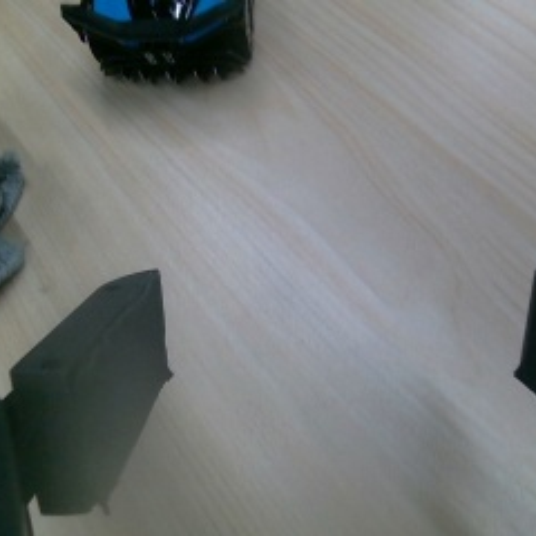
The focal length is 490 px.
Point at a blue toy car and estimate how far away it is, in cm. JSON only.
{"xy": [157, 39], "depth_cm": 17.4}
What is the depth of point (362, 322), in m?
0.15
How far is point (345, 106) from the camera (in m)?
0.19
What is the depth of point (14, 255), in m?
0.16
